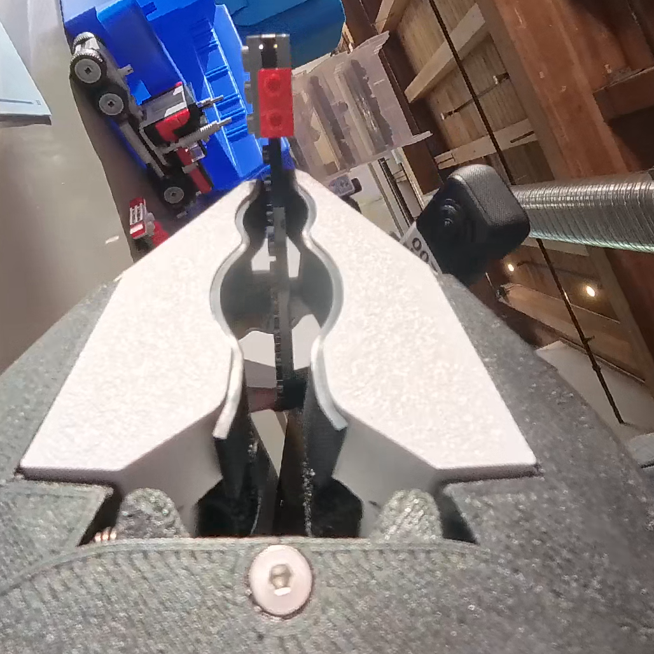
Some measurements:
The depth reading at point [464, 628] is 2.1 in.
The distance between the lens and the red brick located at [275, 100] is 4.5 in.
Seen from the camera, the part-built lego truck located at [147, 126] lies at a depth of 12.1 in.
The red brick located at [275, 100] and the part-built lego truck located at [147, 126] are 9.2 in apart.
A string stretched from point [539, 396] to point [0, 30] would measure 10.2 in.
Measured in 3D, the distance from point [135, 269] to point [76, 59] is 9.8 in.
